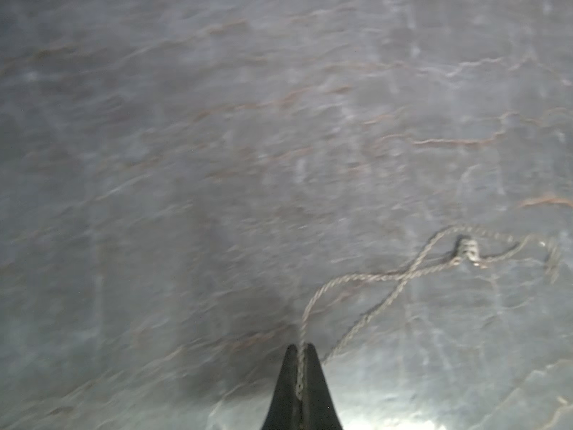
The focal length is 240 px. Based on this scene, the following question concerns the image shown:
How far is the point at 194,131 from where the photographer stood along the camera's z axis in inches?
3.84

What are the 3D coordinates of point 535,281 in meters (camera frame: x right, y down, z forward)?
(0.116, 0.029, 0.105)

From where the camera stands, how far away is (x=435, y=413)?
3.91 inches

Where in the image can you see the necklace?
[401,277]

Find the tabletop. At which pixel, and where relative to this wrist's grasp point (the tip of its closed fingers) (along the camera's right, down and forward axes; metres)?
(181,148), offset (-0.046, -0.075, 0.002)

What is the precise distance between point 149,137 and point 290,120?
5.5 centimetres

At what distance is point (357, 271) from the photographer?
0.326ft

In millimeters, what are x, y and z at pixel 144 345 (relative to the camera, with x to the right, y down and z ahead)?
(-53, 46, 93)

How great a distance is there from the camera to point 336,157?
0.101m

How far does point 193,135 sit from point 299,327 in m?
0.083

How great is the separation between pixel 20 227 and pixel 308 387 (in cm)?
11.3

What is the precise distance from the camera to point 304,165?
100 millimetres

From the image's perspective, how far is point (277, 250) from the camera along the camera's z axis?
9.8cm

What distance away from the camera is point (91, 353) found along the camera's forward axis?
0.303 ft

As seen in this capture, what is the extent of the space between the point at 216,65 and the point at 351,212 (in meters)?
0.078

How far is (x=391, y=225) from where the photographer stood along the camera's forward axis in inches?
3.98
